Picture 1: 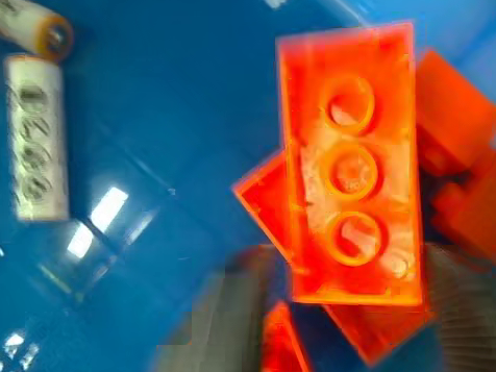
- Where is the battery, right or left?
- left
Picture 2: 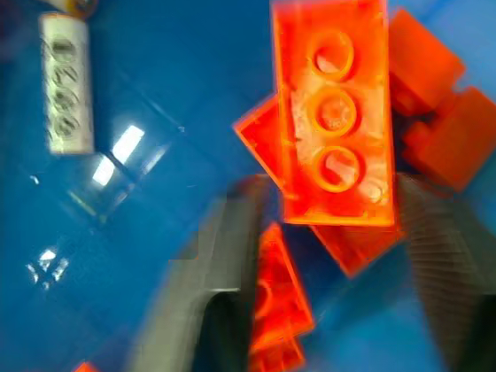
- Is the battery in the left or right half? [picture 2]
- left
